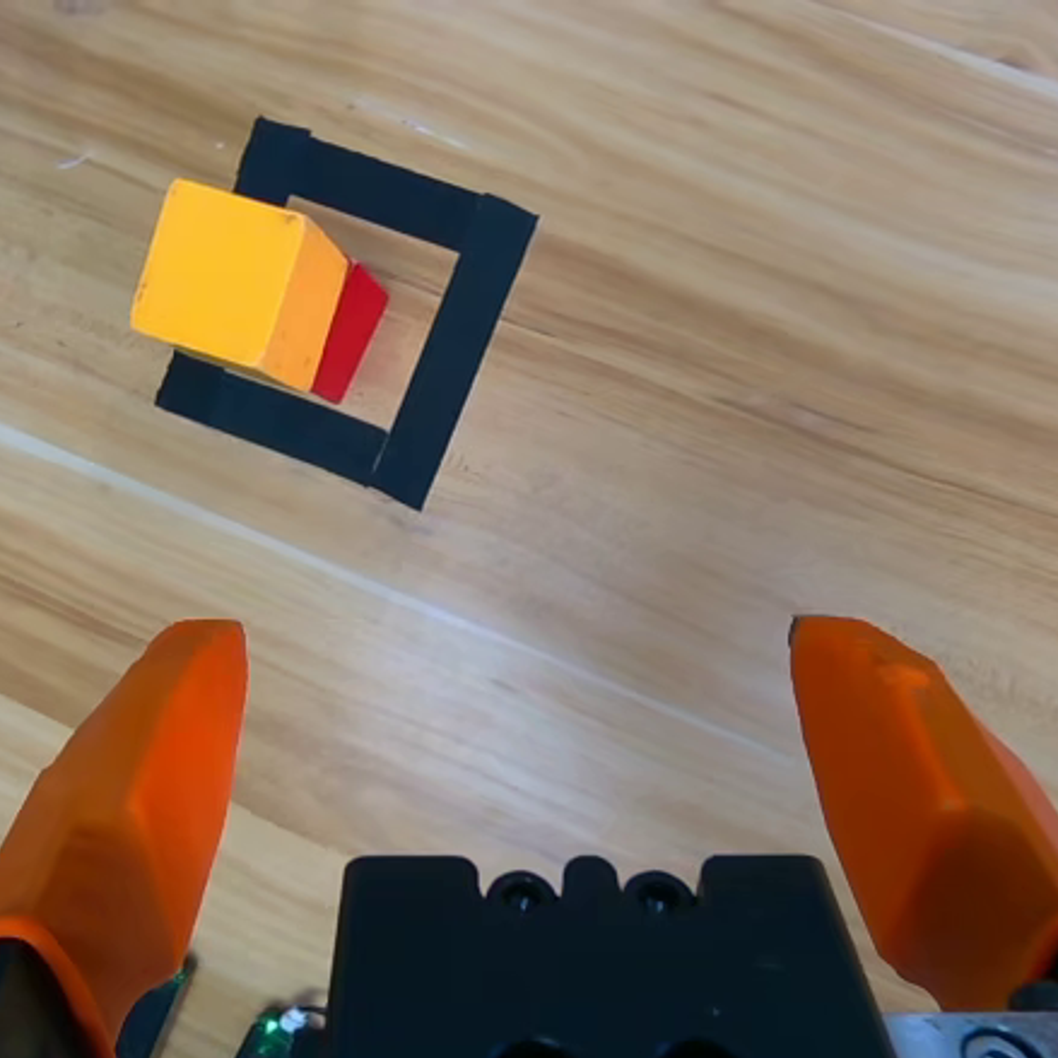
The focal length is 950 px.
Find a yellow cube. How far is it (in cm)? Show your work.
Pixel: (222, 280)
Endpoints: (149, 255), (333, 313)
Span in pixels = sqrt((333 - 149)**2 + (313 - 255)**2) = 193 px
Real span ~ 5.0 cm
Distance from the camera = focal length * real span / span in pixels = 950 * 5.0 / 193 = 24.6 cm
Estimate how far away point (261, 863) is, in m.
0.33
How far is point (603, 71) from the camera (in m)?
0.30
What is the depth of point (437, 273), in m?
0.31
